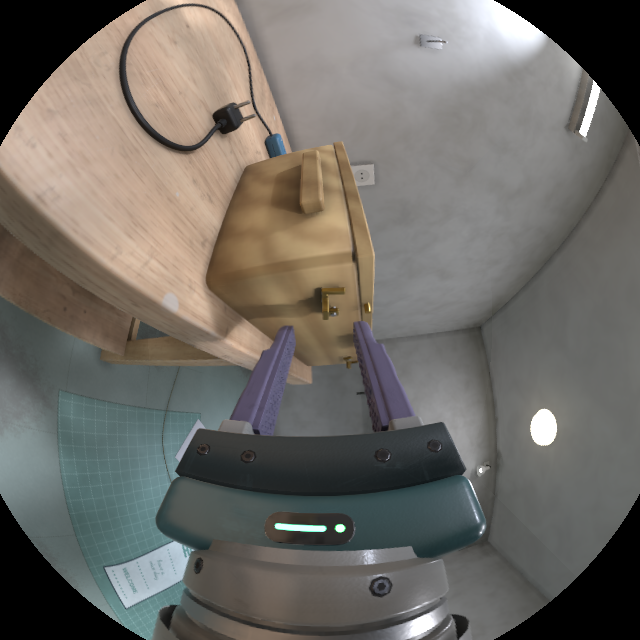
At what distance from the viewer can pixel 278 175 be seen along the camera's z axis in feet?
0.647

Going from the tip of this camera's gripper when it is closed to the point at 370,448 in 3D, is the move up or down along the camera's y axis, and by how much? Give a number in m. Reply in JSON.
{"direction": "down", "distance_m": 0.025}

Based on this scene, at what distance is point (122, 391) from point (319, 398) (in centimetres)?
181.9

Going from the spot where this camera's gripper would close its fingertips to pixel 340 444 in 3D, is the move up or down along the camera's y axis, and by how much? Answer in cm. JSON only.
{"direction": "down", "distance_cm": 2.4}

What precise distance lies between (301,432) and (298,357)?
6.635 feet

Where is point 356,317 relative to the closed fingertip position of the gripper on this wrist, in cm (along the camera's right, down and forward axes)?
(3.5, -1.3, 5.6)

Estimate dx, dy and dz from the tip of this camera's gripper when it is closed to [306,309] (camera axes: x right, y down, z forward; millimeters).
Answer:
(-15, -20, 35)

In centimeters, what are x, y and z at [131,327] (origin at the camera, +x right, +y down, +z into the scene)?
(-69.4, 2.8, 59.8)

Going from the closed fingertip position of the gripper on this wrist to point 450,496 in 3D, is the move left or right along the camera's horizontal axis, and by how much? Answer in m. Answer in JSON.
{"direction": "right", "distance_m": 0.027}

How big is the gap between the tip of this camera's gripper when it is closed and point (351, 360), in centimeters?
26.4

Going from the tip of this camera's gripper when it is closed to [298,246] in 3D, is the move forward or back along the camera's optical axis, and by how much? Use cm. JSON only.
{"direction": "back", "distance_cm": 2.0}

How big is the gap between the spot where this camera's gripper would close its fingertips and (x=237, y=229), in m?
0.117

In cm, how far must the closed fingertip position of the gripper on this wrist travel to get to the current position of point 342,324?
7.6

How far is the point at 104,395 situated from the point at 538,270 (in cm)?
263.7

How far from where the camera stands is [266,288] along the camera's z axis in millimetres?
165

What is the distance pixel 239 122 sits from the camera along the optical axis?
0.163 m

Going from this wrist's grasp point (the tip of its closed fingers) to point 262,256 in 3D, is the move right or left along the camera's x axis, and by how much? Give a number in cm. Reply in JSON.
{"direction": "left", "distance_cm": 4.5}

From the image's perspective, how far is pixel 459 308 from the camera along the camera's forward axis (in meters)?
1.612

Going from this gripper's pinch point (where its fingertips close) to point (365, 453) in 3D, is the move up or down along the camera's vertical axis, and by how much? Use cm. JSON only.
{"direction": "down", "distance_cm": 2.5}

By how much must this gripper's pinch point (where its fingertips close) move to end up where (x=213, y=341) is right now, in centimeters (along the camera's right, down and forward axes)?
(-9.9, 0.9, 1.4)
